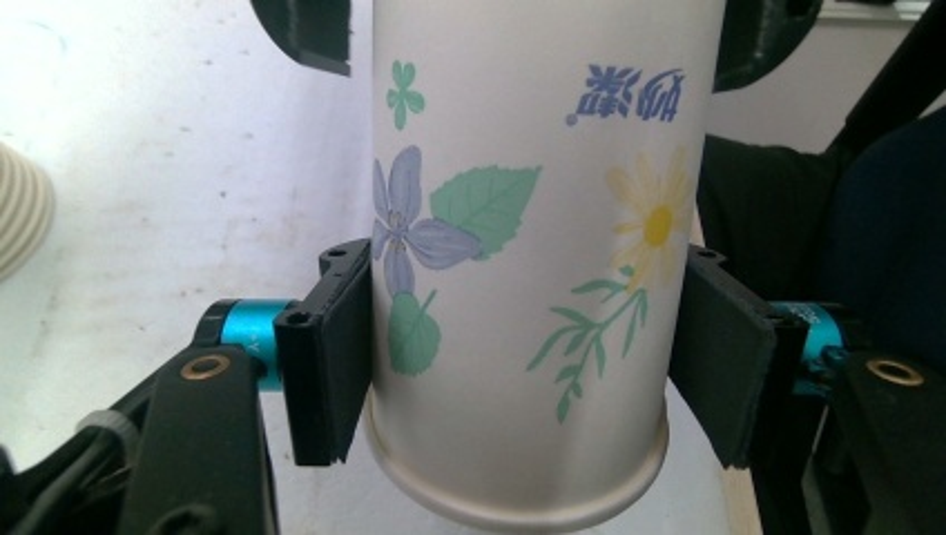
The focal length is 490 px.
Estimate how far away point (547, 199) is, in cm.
6.6
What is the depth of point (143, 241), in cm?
21.0
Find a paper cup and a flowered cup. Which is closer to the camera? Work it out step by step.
Paper cup: pixel (25, 183), depth: about 20.6 cm
Flowered cup: pixel (543, 94), depth: about 6.1 cm
Comparison: 6.1 < 20.6
Closer to the camera: flowered cup
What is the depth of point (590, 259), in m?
0.070
